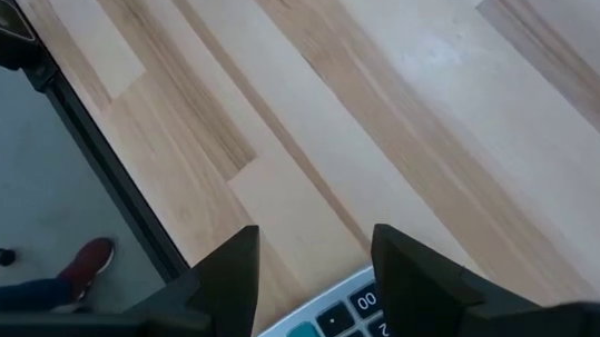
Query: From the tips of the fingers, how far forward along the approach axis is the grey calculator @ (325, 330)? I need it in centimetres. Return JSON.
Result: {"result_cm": 6.0}
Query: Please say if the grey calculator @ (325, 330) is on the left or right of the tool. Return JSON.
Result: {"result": "right"}
